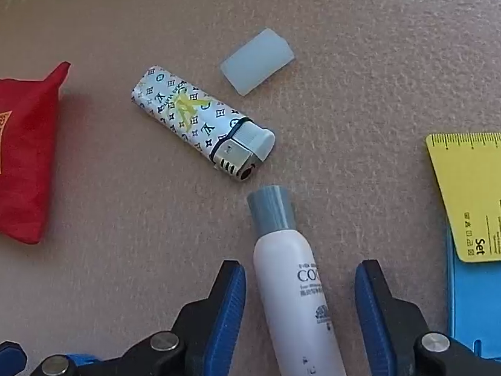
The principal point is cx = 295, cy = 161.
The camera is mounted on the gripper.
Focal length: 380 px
Estimate the offset from the camera to the lighter in inches, expressed along x right, y down, z forward.
Answer:
(-1.3, -0.7, 5.8)
What are the camera-frame x, y, z coordinates of the white bottle, in inches? The axes are x right, y down, z forward.
Answer:
(-0.1, 1.4, 4.4)
